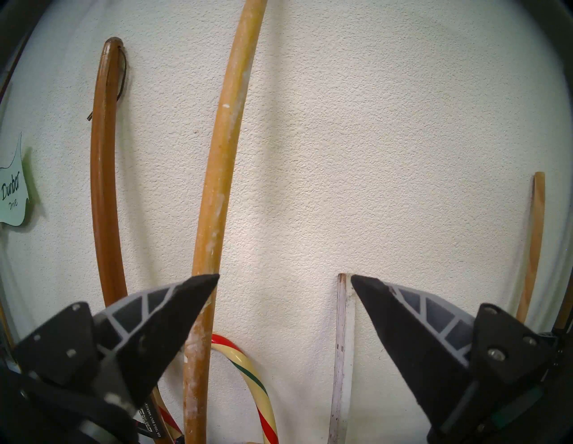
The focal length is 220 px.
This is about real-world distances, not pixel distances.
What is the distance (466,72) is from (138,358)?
0.45m

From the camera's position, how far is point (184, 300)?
9.0cm

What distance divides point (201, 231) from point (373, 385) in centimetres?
40.7

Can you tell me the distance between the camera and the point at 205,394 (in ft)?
0.60

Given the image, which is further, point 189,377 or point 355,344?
point 355,344

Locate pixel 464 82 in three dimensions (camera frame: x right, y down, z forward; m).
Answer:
(0.259, -0.201, 0.254)

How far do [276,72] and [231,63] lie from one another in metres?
0.09

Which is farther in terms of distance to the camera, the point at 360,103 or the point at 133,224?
the point at 133,224

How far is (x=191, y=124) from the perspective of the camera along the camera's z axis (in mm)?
271

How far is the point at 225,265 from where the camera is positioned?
308 mm

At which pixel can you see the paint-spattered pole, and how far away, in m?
(216, 216), 0.184 m

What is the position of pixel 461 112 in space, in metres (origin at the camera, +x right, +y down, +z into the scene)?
(0.251, -0.153, 0.264)

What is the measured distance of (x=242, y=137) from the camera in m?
0.27

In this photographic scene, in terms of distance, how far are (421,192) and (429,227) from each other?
0.05m

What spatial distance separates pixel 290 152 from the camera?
0.28 meters

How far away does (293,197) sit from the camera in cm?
28.9

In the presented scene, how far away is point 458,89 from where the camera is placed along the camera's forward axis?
25.7 centimetres

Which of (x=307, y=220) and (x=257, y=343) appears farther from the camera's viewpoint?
(x=257, y=343)
